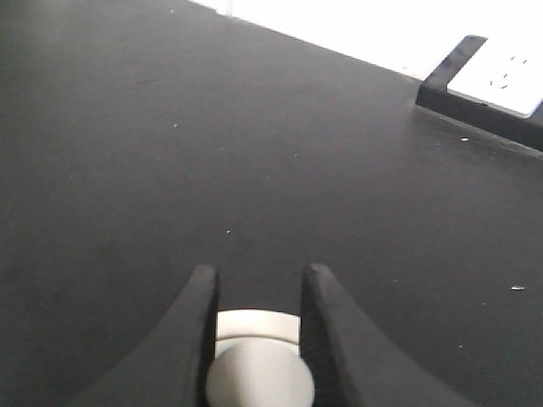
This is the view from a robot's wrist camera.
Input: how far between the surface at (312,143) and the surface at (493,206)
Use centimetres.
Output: That's roughly 15.5 centimetres.
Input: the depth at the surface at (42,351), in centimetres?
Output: I'd say 23.3 centimetres.
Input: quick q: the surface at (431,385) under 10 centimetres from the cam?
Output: yes
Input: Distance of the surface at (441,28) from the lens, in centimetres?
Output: That's 60.3 centimetres.
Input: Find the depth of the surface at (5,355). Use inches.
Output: About 9.0 inches.
